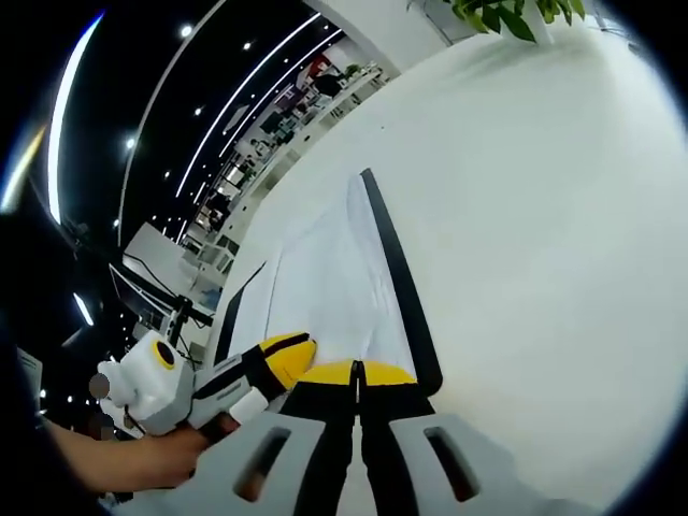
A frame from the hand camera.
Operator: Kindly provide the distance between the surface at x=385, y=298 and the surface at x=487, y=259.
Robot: 79 millimeters.
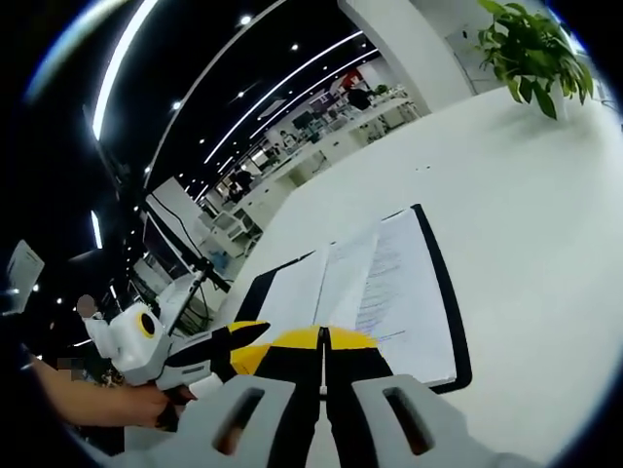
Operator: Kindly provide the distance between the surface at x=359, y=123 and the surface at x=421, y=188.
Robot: 2229 millimeters.
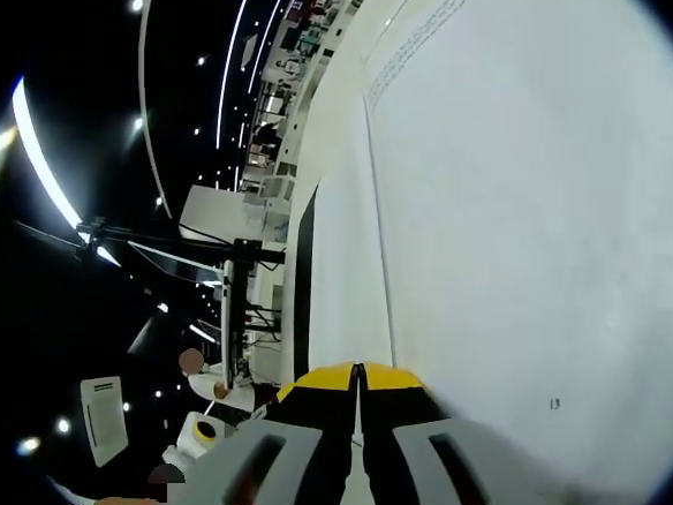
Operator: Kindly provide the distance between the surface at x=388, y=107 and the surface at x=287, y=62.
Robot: 6043 millimeters.
